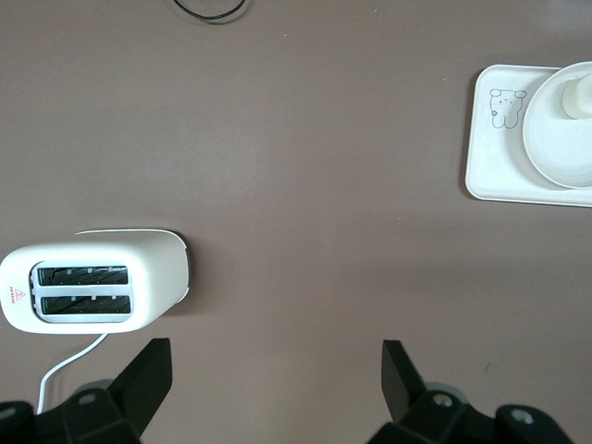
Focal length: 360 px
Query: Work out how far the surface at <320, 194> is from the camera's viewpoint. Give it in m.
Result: Around 0.624 m
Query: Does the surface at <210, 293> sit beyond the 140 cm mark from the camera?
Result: No
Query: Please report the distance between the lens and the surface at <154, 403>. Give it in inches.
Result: Around 5.2 in
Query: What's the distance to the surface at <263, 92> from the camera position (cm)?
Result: Around 61.1 cm
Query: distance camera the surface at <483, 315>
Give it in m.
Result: Around 0.634 m
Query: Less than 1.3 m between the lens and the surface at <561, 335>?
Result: Yes
